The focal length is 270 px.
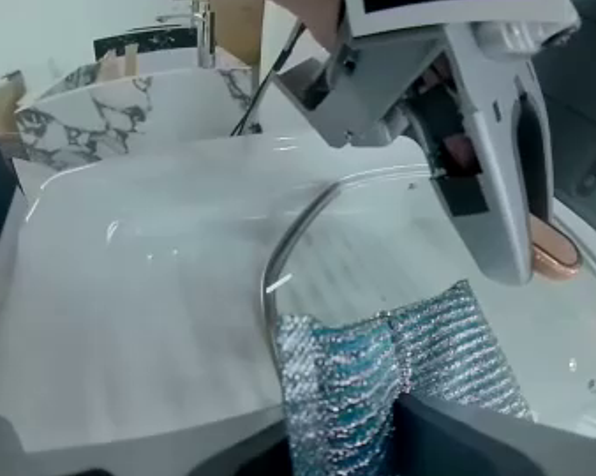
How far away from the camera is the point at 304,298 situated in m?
0.186

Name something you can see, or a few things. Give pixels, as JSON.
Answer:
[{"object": "scrubbing cloth", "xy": [362, 431]}]

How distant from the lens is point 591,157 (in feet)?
0.728

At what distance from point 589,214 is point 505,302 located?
0.934ft

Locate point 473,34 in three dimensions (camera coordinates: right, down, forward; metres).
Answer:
(0.050, -0.066, 0.060)

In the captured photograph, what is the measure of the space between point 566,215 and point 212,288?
34.5cm

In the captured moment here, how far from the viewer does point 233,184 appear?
0.740ft

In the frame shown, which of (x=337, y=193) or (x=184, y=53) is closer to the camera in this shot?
(x=337, y=193)

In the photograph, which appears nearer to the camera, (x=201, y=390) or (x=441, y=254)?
(x=201, y=390)

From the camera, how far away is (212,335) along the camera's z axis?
15.4 cm

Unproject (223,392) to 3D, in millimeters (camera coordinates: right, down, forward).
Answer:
(-44, 81, 131)

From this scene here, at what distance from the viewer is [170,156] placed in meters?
0.220

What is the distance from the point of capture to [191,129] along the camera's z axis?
0.539 m

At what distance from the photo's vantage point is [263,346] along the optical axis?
0.150m

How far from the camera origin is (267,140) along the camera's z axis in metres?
0.246

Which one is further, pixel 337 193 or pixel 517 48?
pixel 337 193

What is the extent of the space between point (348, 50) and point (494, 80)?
0.053m

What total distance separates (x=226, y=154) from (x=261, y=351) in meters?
0.167
